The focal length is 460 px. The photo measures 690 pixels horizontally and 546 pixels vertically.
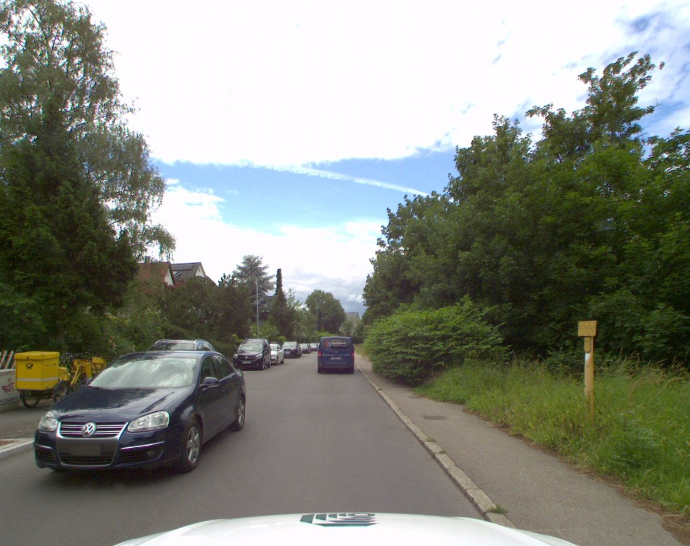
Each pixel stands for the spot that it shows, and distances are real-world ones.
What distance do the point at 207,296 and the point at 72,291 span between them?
1536 cm

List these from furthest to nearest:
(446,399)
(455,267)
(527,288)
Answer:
(455,267) > (527,288) > (446,399)

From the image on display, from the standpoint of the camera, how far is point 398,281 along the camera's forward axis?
27774 millimetres

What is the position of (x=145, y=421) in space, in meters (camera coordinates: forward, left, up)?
(5.20, 2.39, -1.75)

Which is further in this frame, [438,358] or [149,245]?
[149,245]

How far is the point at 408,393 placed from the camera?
500 inches

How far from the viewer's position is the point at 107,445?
16.3 feet

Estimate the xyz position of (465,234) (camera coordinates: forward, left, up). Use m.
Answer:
(18.58, -4.71, 1.37)

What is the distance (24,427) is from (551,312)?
49.7 ft

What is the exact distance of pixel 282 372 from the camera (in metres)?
23.4

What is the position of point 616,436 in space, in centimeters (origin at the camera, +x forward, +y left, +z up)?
(522, -316, -188)

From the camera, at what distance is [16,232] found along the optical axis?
475 inches

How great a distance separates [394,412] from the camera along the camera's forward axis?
32.1 feet

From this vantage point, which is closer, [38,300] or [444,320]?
[38,300]

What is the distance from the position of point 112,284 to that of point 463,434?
10970 millimetres

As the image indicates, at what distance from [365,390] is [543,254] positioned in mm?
7502

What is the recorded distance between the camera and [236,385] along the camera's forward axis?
748 cm

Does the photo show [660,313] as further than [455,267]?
No

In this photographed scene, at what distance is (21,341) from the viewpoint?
11.8 meters

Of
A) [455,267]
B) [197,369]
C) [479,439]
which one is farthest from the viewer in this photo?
[455,267]

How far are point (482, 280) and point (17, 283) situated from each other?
50.2 feet

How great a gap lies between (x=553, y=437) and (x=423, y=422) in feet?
9.12

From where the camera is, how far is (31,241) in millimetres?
11554
